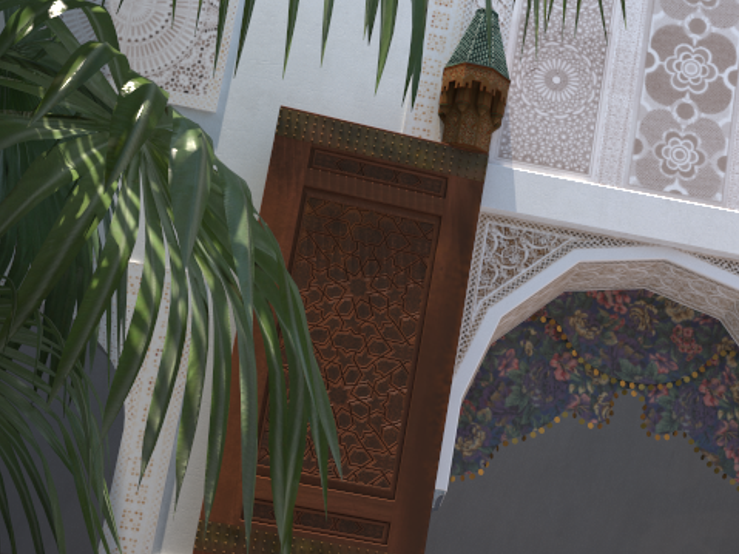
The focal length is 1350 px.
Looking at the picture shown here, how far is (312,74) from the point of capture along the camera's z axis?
3.93m

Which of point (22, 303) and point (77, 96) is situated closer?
point (77, 96)

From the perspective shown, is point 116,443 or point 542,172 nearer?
point 542,172

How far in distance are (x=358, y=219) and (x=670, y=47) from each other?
108 centimetres

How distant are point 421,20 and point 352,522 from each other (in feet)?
4.74

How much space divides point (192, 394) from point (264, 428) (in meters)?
0.64

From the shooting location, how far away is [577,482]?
6.35 meters

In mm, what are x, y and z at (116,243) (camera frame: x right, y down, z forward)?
(-518, -63, 2904)

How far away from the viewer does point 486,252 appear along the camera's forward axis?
3.78 metres

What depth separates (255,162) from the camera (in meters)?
3.84

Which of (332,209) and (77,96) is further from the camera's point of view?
(332,209)

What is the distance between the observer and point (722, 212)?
3808 millimetres

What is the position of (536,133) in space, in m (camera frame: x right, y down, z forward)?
(0.47, -0.40, 3.88)

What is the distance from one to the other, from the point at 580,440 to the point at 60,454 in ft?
11.6

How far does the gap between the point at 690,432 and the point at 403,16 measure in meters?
1.45

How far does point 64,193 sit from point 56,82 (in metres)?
1.24

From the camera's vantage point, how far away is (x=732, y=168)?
387 centimetres

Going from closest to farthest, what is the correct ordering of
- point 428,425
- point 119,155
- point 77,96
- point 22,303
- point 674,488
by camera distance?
point 119,155
point 77,96
point 22,303
point 428,425
point 674,488

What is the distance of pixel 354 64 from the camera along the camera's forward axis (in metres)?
3.94

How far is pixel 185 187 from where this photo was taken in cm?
214

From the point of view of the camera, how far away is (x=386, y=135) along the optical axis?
376cm

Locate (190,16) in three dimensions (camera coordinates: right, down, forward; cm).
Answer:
(-49, -71, 397)

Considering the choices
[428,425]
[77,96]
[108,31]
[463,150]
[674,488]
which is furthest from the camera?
[674,488]
